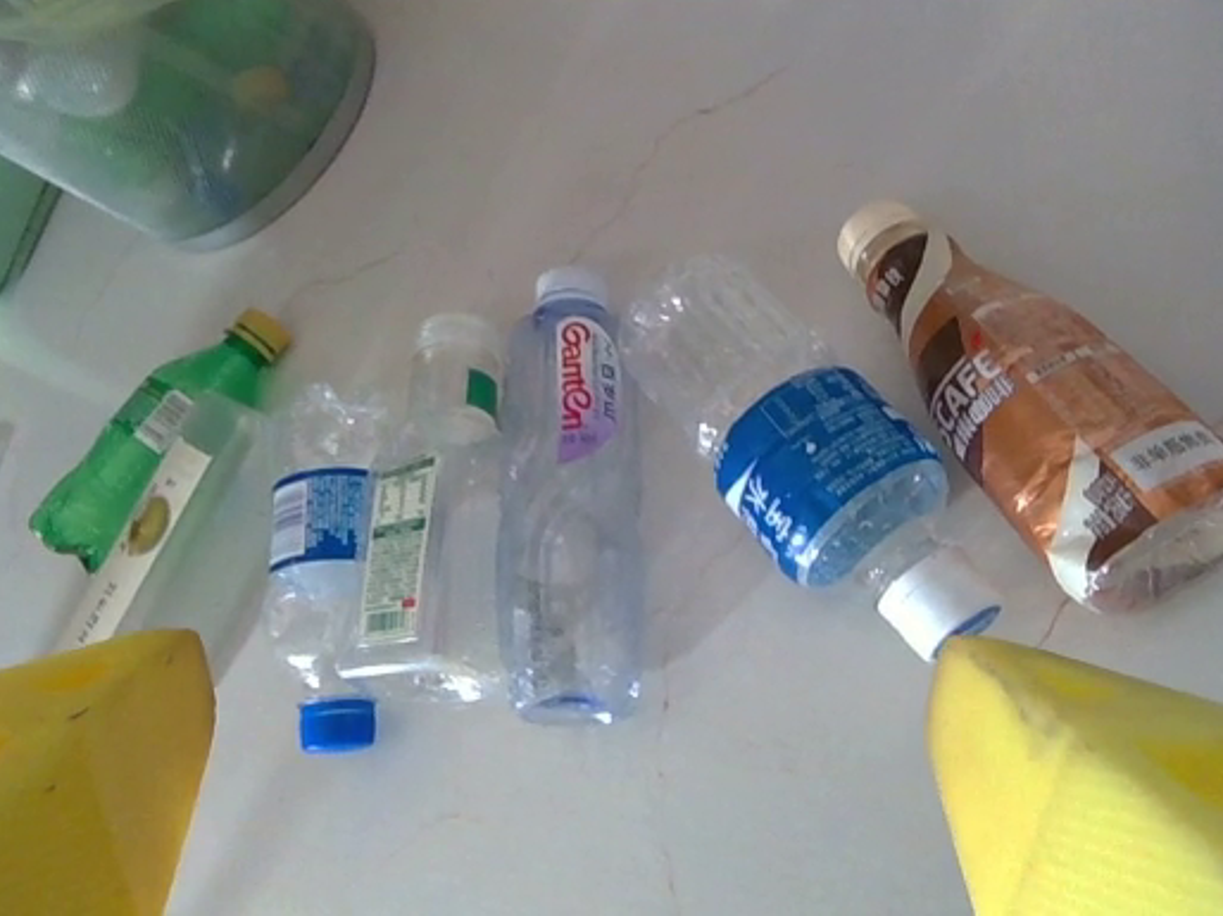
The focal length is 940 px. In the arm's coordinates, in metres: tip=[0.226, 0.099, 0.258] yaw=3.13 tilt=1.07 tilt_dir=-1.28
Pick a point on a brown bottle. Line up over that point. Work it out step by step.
Brown bottle: at (1050, 424)
Going straight down, the gripper lands at: (953, 820)
Gap right in the image ≈ 0.053 m
Gap up in the image ≈ 0.097 m
Image right, in the arm's axes = (cos(yaw), sin(yaw)) = (cos(3.13), sin(3.13)) = (-1.000, 0.012)
Image up, in the arm's axes = (-sin(yaw), cos(yaw)) = (-0.012, -1.000)
Move = gap right * image right + gap up * image up = 0.053 * (-1.000, 0.012) + 0.097 * (-0.012, -1.000) = (-0.054, -0.096) m
New position = tip + move = (0.226, 0.099) + (-0.054, -0.096) = (0.172, 0.003) m
Distance to move = sqrt((-0.054)^2 + (-0.096)^2) = 0.110 m
Lined up to begin with (within 0.02 m)? 0.110 >= 0.02, so no
